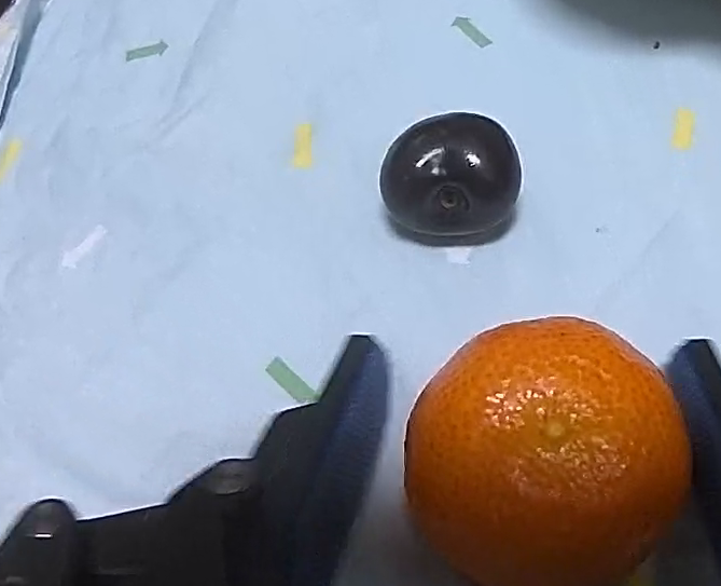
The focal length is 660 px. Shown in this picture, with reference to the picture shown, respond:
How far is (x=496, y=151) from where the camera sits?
0.130 m

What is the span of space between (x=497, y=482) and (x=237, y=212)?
0.097m

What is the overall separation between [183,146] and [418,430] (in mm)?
108

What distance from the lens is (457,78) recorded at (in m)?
0.168

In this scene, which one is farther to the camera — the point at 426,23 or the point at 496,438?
the point at 426,23

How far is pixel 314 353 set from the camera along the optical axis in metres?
0.136

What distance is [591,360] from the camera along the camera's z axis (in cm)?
9.0

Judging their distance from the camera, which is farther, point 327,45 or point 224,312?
point 327,45

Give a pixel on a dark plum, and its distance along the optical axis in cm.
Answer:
(451, 175), 12.9 cm

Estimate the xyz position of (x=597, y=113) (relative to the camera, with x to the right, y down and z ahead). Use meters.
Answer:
(0.060, -0.045, 0.155)

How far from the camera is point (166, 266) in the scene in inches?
5.99

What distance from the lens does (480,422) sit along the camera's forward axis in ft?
0.292

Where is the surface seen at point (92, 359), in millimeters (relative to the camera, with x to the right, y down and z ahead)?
(-62, 17, 143)

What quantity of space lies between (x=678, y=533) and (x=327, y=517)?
0.206 feet

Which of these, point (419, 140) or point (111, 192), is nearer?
point (419, 140)

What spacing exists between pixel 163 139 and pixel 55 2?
10.0cm

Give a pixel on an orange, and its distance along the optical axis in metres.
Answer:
(548,455), 0.084 metres

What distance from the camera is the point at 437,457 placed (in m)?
0.091

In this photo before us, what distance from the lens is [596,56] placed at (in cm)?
16.5
